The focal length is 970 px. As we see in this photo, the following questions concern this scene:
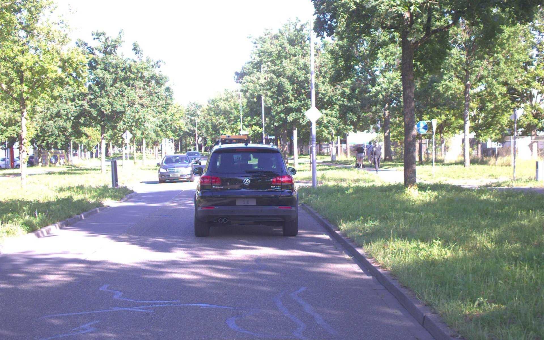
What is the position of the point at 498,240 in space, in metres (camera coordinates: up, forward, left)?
(-0.97, 12.79, -3.01)

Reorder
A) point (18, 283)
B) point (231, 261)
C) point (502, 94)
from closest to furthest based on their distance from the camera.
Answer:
point (18, 283), point (231, 261), point (502, 94)

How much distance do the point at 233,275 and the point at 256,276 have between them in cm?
39

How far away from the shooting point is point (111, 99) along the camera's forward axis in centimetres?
5906

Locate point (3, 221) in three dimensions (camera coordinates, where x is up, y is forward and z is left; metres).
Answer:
(-1.09, 19.38, 5.32)

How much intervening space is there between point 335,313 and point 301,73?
4437 cm

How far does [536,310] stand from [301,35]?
6006cm

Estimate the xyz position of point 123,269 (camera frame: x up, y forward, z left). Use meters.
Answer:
(-1.34, 12.70, 1.91)

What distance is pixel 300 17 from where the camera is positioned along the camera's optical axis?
6763 centimetres

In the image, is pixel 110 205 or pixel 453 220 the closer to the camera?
pixel 453 220

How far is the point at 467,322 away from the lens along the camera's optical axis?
782cm

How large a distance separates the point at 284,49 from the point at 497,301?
56.6m

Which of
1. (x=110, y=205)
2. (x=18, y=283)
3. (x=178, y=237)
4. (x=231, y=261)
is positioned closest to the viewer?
(x=18, y=283)

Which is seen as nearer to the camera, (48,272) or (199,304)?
(199,304)

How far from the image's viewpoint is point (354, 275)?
473 inches

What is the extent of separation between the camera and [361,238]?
1516 cm

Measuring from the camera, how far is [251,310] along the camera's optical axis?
9369 mm

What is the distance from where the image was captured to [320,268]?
12.7 metres

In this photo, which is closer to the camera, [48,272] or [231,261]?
[48,272]

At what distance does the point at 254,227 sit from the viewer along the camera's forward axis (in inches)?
660

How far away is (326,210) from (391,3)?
489cm

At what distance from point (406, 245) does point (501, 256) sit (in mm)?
2023

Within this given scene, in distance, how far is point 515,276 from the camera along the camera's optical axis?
9696 mm
